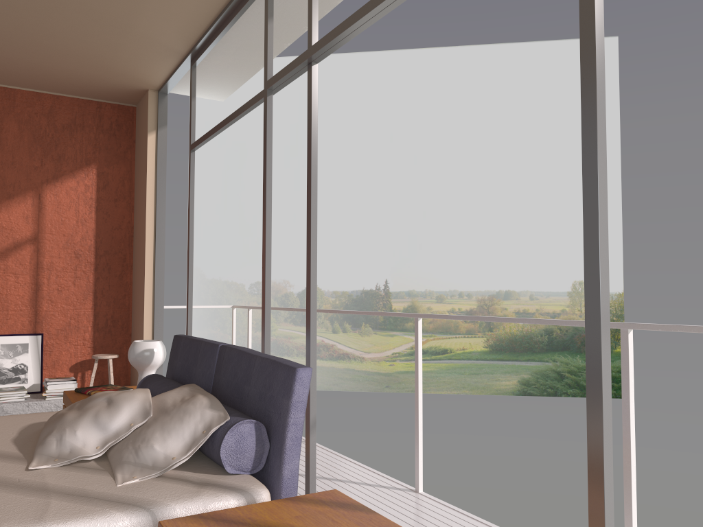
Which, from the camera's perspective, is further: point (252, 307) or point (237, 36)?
point (252, 307)

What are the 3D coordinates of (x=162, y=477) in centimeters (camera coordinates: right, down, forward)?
(-64, 72, 205)

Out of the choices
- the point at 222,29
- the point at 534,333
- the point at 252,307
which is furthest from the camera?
the point at 534,333

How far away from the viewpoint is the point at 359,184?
74.5 feet

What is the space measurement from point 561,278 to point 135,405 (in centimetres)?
2070

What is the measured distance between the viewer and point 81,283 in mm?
5989

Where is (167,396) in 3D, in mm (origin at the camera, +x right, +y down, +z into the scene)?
(-753, 545, 2497)

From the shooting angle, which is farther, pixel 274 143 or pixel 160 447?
pixel 274 143

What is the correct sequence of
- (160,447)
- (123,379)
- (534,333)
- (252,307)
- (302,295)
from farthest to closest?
(302,295) > (534,333) > (123,379) > (252,307) > (160,447)

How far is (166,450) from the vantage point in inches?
83.8

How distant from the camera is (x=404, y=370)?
72.5 ft

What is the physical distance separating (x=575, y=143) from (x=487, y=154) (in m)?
3.08

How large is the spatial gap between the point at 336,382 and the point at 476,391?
5.09 meters

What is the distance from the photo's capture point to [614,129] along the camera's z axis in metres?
21.4

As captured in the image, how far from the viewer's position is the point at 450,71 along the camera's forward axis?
22409 millimetres

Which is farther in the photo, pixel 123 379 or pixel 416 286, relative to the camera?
pixel 416 286

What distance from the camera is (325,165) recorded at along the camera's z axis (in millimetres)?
22965

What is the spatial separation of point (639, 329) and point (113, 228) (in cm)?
525

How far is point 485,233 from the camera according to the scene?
21.9 metres

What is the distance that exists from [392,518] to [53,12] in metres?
3.98

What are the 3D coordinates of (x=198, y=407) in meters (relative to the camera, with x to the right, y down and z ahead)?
(-0.57, 0.53, 2.26)

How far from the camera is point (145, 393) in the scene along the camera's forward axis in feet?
8.23

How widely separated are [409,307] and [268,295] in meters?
19.0
